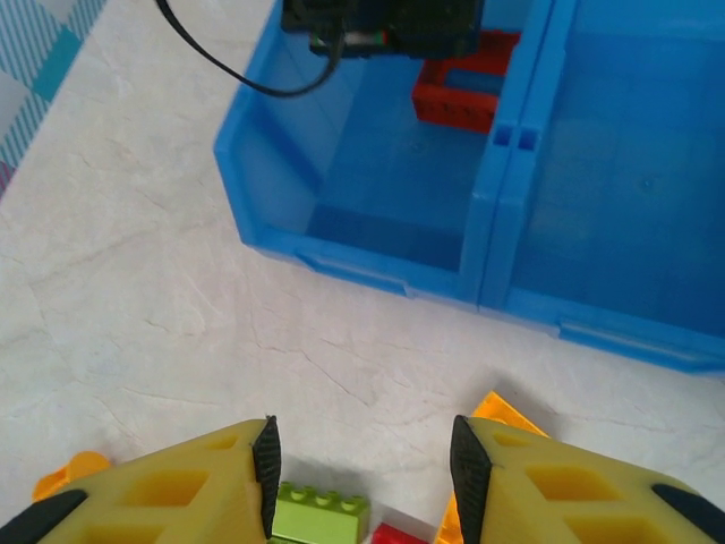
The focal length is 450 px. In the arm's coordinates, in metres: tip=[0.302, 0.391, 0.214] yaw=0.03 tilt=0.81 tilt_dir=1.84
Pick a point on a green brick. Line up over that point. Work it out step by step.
Green brick: pixel (324, 509)
Where the gripper would land: (443, 427)
Offset right in the image ~ -0.067 m
Offset up in the image ~ -0.044 m
Image right, in the arm's axes = (cos(yaw), sin(yaw)) = (cos(0.03), sin(0.03)) = (1.000, 0.030)
Image up, in the arm's axes = (-sin(yaw), cos(yaw)) = (-0.030, 1.000)
Move = offset right * image right + offset up * image up = -0.067 * (1.000, 0.030) + (-0.044) * (-0.030, 1.000) = (-0.066, -0.046) m
Goal = tip + move = (0.302, 0.391) + (-0.066, -0.046) = (0.236, 0.345) m
Distance to move = sqrt((-0.066)**2 + (-0.046)**2) = 0.080 m
Lined up already (within 0.02 m)? 0.080 >= 0.02, so no
